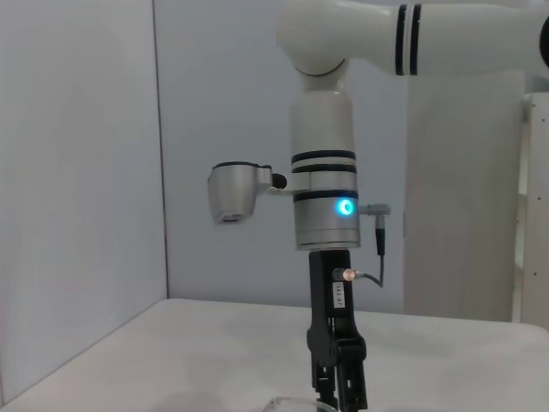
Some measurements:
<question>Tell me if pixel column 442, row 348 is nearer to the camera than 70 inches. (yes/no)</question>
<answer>Yes.</answer>
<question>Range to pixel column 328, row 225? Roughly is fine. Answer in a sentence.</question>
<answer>Relative to the camera, pixel column 328, row 225 sits at a depth of 18 inches.</answer>
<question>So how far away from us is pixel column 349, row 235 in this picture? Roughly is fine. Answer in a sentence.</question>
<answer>From the lens, pixel column 349, row 235 is about 18 inches away.</answer>
